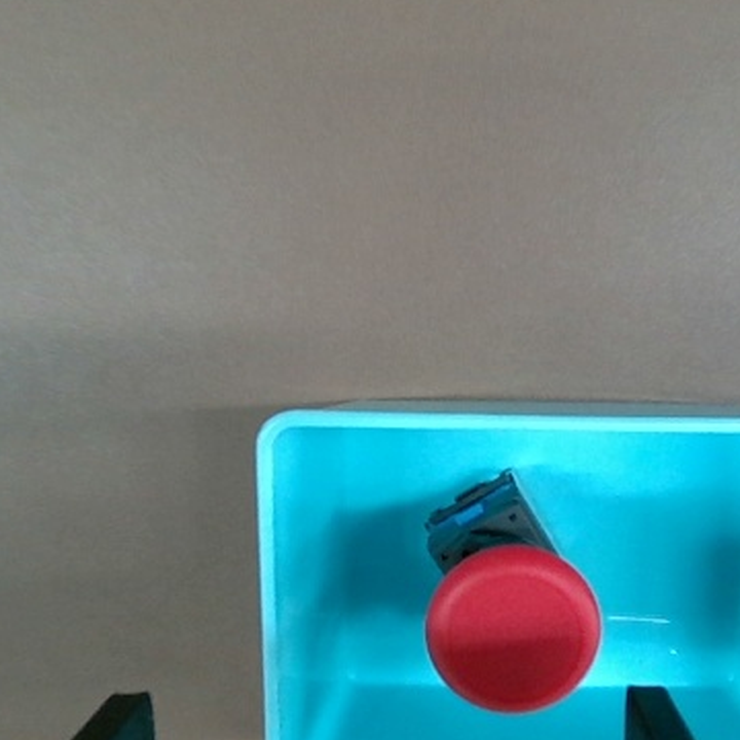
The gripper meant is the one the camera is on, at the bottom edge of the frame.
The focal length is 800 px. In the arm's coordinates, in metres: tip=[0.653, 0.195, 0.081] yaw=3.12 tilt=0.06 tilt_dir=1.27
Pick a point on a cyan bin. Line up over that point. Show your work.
Cyan bin: pixel (582, 445)
Going straight down, the gripper lands at: (416, 563)
Offset right in the picture ≈ 0.052 m
Offset up in the picture ≈ 0.037 m
Picture right, in the arm's axes = (cos(yaw), sin(yaw)) = (cos(3.12), sin(3.12)) = (-1.000, 0.022)
Picture up, in the arm's axes = (-sin(yaw), cos(yaw)) = (-0.022, -1.000)
Move = offset right × picture right + offset up × picture up = 0.052 × (-1.000, 0.022) + 0.037 × (-0.022, -1.000) = (-0.053, -0.036) m
Target = tip + move = (0.653, 0.195) + (-0.053, -0.036) = (0.600, 0.159) m
Distance to move = √((-0.053)² + (-0.036)²) = 0.064 m
Lined up to begin with (within 0.02 m)? 0.064 ≥ 0.02, so no
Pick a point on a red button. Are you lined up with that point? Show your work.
Red button: pixel (514, 625)
Going straight down, the gripper lands at: (416, 563)
Offset right in the picture ≈ 0.026 m
Offset up in the picture ≈ 0.014 m, after correcting for the viewing angle (in raw pixels, the point is below the landing spot)
Picture right, in the arm's axes = (cos(yaw), sin(yaw)) = (cos(3.12), sin(3.12)) = (-1.000, 0.022)
Picture up, in the arm's axes = (-sin(yaw), cos(yaw)) = (-0.022, -1.000)
Move = offset right × picture right + offset up × picture up = 0.026 × (-1.000, 0.022) + 0.014 × (-0.022, -1.000) = (-0.026, -0.013) m
Target = tip + move = (0.653, 0.195) + (-0.026, -0.013) = (0.627, 0.182) m
Distance to move = √((-0.026)² + (-0.013)²) = 0.029 m
Lined up (within 0.02 m)? 0.029 ≥ 0.02, so no
